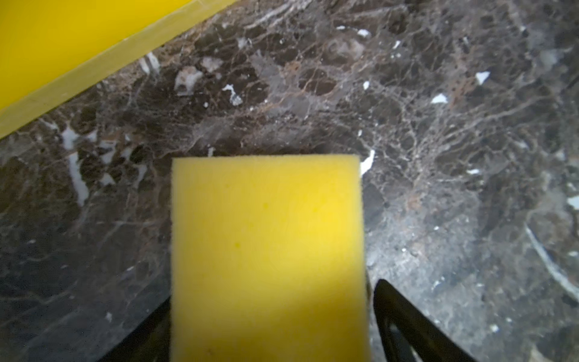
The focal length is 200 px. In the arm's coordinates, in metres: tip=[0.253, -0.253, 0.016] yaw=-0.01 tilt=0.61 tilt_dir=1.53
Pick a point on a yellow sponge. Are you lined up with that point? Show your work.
Yellow sponge: pixel (268, 299)
Spot straight below the gripper: (282, 292)
Gap right in the image ≈ -0.005 m
Gap up in the image ≈ 0.009 m (measured in the arm's xy plane; from this camera angle, the point appears below the landing spot)
Image right, in the arm's axes = (cos(yaw), sin(yaw)) = (cos(-0.01), sin(-0.01)) = (1.000, -0.010)
Image up, in the arm's axes = (-sin(yaw), cos(yaw)) = (0.010, 1.000)
Move = gap right × image right + gap up × image up = -0.005 × (1.000, -0.010) + 0.009 × (0.010, 1.000) = (-0.005, 0.009) m
Target = tip + move = (0.253, -0.253) + (-0.005, 0.009) = (0.248, -0.244) m
Length of the move = √((-0.005)² + 0.009²) = 0.010 m
Lined up (within 0.02 m)? 0.010 < 0.02, so yes
